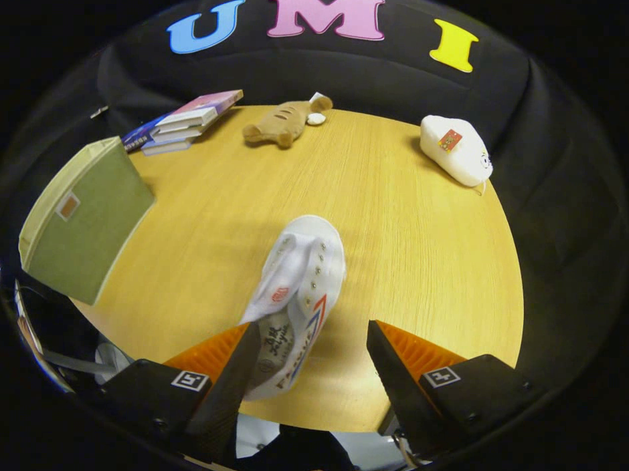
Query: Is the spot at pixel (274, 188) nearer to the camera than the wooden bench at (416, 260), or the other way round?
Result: wooden bench at (416, 260)
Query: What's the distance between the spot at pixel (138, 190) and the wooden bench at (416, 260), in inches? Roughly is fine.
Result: 19
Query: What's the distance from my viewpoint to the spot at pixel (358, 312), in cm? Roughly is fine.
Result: 23
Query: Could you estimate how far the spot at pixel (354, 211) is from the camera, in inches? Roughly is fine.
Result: 13
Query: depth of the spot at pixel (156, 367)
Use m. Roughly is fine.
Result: 0.06
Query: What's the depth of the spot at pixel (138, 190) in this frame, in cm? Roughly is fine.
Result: 30
